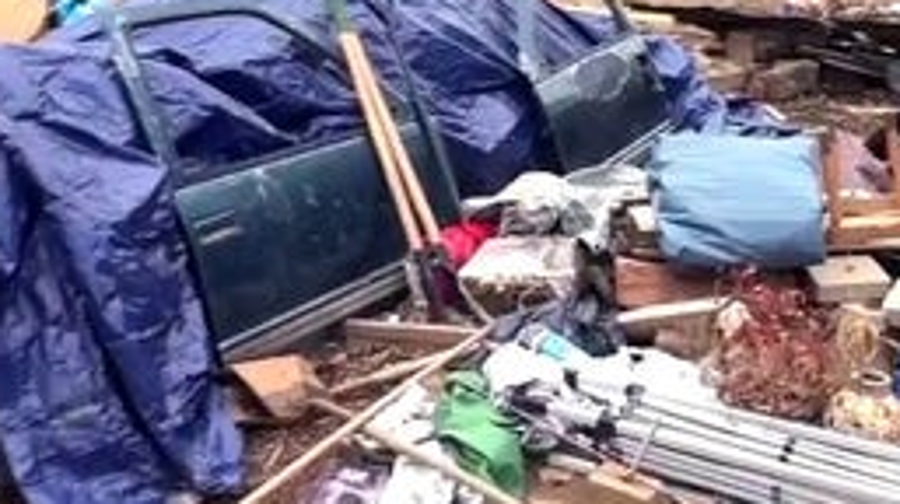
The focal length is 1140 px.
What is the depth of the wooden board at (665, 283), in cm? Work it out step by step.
Edge pixels: (613, 283), (717, 283)
Real size ≈ 37.5 cm
Size in pixels = 717 - 613 = 104 px
Distance = focal length × real size / size in pixels = 1140 × 37.5 / 104 = 411.1 cm
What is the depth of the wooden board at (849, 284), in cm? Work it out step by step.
Edge pixels: (809, 277), (891, 281)
Real size ≈ 29.3 cm
Size in pixels = √((891 - 809)² + (281 - 277)²) = 82 px
Distance = focal length × real size / size in pixels = 1140 × 29.3 / 82 = 407.3 cm
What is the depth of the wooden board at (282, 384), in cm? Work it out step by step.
Edge pixels: (234, 382), (321, 382)
Real size ≈ 27.2 cm
Size in pixels = 321 - 234 = 87 px
Distance = focal length × real size / size in pixels = 1140 × 27.2 / 87 = 356.4 cm
